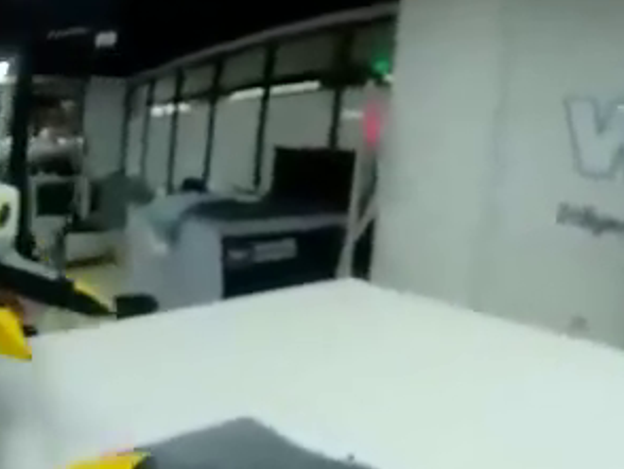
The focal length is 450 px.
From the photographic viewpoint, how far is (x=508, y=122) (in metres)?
2.461

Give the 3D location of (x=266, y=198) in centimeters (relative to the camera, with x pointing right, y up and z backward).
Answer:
(-32.5, 25.4, -316.7)

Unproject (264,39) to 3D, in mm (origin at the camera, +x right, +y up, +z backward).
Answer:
(-570, 2058, -4449)

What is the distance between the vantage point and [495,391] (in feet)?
1.821

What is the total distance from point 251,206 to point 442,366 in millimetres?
2223

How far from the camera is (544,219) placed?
7.607 ft

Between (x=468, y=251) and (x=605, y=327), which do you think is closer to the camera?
(x=605, y=327)

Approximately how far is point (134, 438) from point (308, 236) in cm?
236.1

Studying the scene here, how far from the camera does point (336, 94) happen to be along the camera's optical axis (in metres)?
3.850

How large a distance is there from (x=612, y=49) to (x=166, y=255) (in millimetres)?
2800

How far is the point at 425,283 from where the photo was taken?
292.1 cm

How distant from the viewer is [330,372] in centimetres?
61.3

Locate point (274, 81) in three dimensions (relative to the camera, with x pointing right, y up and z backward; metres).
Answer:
(-0.414, 1.538, -4.372)

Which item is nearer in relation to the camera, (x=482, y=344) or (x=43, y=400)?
(x=43, y=400)

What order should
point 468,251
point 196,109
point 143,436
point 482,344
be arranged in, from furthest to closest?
point 196,109, point 468,251, point 482,344, point 143,436

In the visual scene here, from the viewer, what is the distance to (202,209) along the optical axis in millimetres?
2515

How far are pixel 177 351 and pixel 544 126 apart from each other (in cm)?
239.0

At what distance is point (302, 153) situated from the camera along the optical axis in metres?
3.788

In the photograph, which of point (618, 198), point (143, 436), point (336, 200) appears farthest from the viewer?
point (336, 200)

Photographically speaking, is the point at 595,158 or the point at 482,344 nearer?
the point at 482,344

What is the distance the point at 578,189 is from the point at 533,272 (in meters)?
0.559

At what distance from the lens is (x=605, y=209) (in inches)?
80.93

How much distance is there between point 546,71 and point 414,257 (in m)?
1.495
